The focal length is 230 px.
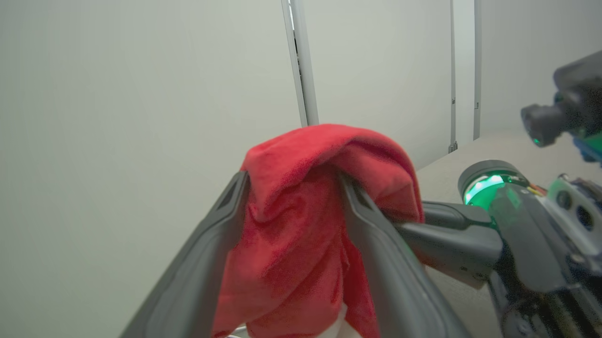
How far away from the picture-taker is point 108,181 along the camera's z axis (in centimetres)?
48.5

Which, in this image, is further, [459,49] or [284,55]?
[459,49]

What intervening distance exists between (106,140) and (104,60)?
0.165 m

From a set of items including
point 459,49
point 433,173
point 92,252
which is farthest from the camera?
point 459,49

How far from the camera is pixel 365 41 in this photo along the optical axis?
87.8cm

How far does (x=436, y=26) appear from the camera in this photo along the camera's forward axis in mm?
1153

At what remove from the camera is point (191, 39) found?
0.540 m

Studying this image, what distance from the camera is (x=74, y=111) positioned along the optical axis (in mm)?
435

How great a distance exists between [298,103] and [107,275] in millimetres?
679

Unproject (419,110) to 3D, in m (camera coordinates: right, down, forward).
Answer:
(0.611, -0.269, 1.173)

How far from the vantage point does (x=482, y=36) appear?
1.181m

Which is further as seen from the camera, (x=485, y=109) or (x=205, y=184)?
(x=485, y=109)

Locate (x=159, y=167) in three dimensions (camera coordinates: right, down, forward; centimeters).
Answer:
(-33.8, 1.3, 54.1)

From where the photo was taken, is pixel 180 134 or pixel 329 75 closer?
pixel 180 134

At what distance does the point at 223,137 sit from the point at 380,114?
2.263ft

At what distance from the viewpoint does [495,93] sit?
47.55 inches

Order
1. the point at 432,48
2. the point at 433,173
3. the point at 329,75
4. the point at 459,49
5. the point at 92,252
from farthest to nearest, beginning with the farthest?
the point at 459,49 > the point at 432,48 > the point at 329,75 > the point at 433,173 > the point at 92,252

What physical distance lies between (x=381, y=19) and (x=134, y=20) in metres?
0.852

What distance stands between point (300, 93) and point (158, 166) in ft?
1.516

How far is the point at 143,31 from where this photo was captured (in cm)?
48.2

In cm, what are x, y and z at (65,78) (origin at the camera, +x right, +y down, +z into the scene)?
(-45.9, -16.4, 41.9)

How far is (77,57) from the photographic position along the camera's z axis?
1.395 feet

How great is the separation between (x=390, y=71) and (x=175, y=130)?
0.883m
